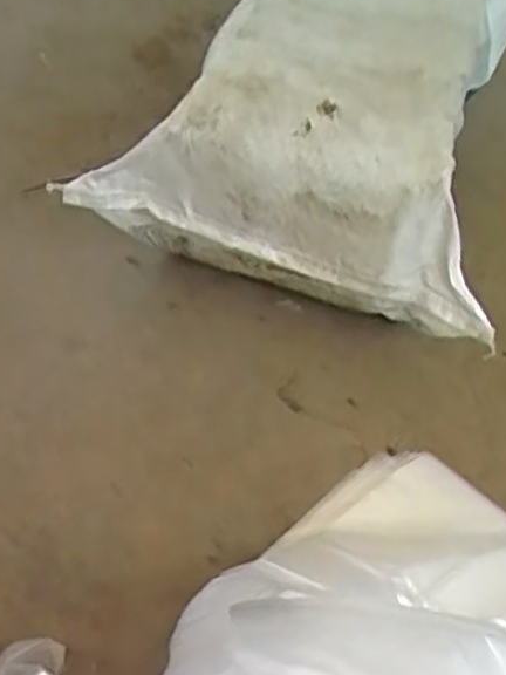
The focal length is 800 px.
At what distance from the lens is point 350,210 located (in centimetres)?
91.6

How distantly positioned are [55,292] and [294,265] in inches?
12.18

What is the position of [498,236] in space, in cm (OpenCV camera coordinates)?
(36.3, -14.9, 120.6)

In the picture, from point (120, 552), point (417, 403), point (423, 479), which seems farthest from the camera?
point (417, 403)

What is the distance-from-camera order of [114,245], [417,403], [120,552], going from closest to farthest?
[120,552] < [417,403] < [114,245]

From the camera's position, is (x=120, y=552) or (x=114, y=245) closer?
(x=120, y=552)

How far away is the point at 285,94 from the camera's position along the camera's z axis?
90.9 cm

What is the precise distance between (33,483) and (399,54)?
2.204 ft

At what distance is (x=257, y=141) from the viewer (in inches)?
35.31

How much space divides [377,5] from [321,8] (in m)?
0.08

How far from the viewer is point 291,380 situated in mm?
964

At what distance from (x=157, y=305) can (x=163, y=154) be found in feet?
0.64

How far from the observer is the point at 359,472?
0.86m

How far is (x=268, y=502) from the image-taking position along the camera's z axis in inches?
32.57

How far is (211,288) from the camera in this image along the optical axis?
3.494 ft

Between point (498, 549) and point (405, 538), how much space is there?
89 mm

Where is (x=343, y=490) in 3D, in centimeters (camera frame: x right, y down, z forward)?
(9.6, 16.2, 84.7)

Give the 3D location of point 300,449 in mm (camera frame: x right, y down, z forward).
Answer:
(52, 124, 884)

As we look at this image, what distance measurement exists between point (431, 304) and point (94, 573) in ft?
1.60

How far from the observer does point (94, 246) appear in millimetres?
1043

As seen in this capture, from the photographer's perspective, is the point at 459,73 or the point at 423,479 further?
the point at 459,73

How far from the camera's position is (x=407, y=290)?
0.95 m
